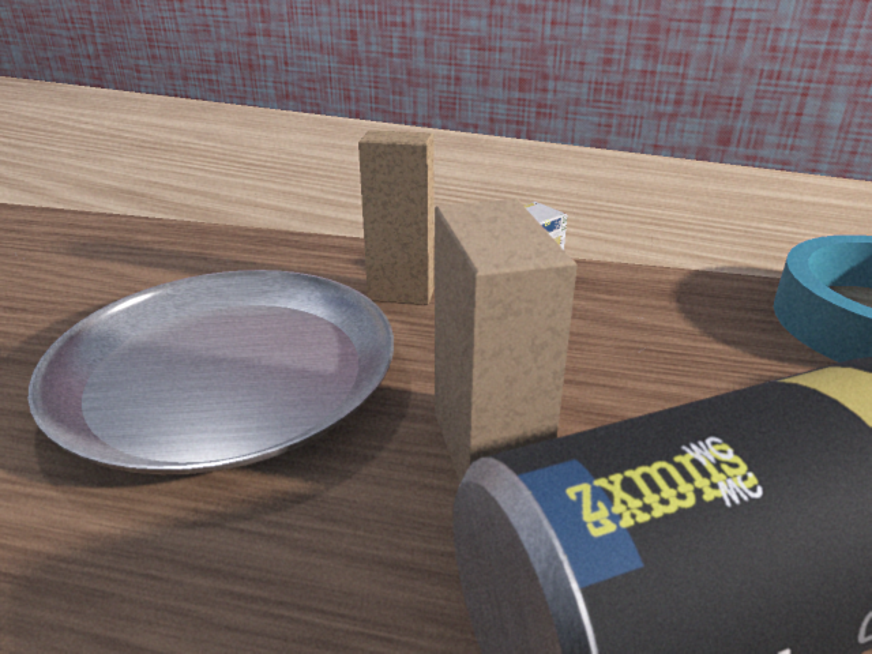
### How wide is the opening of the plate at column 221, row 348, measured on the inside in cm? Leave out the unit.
13.5

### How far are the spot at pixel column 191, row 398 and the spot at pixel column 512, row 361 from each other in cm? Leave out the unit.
13.7

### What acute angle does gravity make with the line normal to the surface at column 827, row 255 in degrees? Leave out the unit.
90

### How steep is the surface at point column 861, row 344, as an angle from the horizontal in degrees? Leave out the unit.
90

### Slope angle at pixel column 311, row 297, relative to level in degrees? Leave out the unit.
31

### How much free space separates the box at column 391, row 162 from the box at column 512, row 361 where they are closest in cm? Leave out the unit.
8.2

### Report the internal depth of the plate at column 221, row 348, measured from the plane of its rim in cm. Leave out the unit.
1.1

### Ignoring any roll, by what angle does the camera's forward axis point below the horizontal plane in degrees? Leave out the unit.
32

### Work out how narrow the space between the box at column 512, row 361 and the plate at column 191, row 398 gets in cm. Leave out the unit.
2.0

